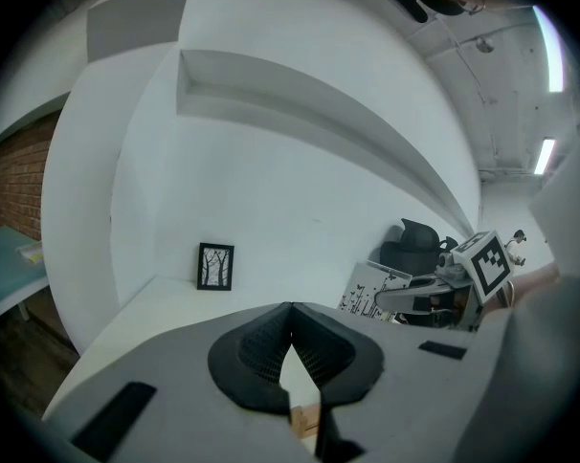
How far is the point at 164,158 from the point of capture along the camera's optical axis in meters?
0.345

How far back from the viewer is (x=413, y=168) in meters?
0.690

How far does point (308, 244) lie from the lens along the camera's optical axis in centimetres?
55.4

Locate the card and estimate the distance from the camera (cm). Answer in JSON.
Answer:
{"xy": [369, 293], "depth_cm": 19.3}

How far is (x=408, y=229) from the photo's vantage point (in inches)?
24.36

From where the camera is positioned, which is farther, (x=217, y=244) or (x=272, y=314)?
(x=217, y=244)

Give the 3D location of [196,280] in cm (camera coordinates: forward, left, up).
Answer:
(43.0, 31.9, -16.9)

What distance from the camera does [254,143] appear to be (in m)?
0.438

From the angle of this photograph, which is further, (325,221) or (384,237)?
(384,237)

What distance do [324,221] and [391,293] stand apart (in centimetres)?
41.8

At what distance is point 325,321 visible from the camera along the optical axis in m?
0.074

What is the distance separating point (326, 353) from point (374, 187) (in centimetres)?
75.2

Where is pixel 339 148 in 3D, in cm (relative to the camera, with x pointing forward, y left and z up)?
(54.3, -20.8, 35.0)

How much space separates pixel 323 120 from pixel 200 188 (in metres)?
0.544

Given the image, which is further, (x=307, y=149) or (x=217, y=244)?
(x=307, y=149)

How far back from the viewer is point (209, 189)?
415mm

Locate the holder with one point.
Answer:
[304,420]

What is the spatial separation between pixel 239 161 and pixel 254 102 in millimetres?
236

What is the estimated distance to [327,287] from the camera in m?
0.616
